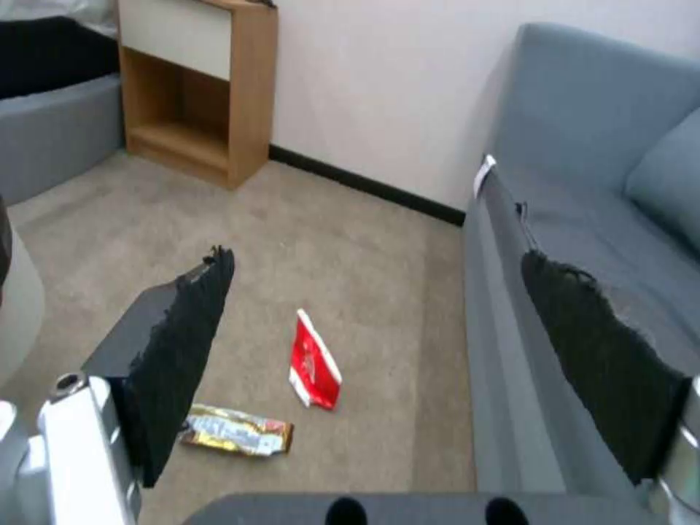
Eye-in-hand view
Of the point at (289, 278) and the point at (441, 251), the one farther from the camera is the point at (441, 251).
